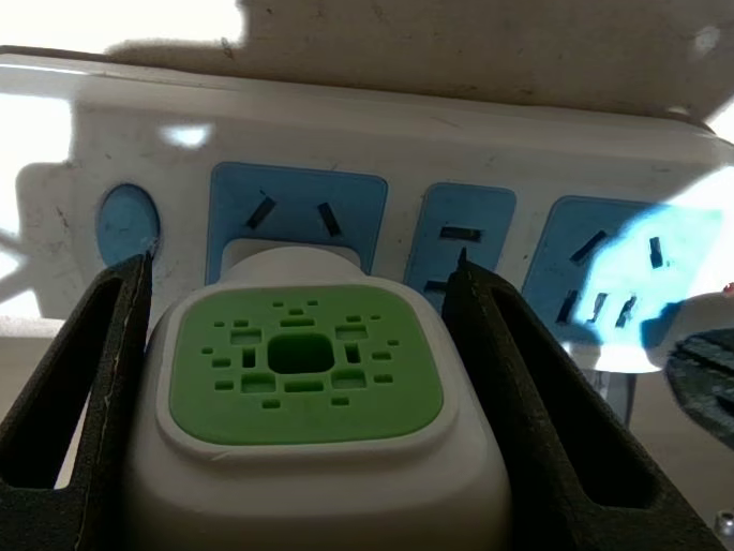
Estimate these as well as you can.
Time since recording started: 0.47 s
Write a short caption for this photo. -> Gripper holding a white and green plug-in device at a power strip
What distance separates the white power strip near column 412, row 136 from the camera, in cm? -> 13.6
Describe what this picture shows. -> A white device with a green patterned top sits between two black gripper fingers, in front of a white power strip with blue socket panels and a round blue button.
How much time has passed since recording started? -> 0.47 s
